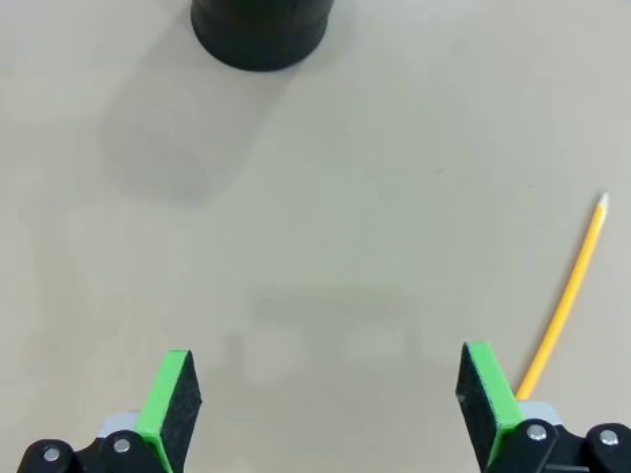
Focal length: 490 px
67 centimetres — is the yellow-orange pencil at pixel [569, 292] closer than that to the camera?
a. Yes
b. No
a.
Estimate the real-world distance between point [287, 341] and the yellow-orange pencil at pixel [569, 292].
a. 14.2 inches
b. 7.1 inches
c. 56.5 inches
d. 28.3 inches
b.
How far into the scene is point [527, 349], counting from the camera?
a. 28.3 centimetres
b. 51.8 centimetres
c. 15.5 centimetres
a.
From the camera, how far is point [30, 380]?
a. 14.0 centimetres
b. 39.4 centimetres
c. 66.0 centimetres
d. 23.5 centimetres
d.
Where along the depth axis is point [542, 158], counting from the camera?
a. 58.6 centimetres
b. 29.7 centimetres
b.
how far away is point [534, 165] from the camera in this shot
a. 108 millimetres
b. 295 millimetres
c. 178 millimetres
b.
